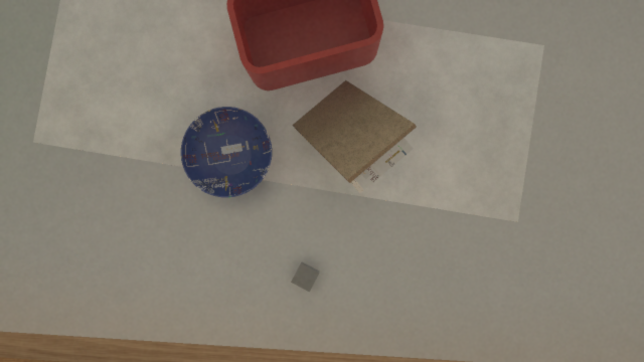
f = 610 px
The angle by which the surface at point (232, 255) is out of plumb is 90°.
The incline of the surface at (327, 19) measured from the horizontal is 0°.
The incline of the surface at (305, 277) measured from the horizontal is 0°.
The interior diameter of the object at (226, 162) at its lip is 12 cm.
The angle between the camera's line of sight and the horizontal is 87°.
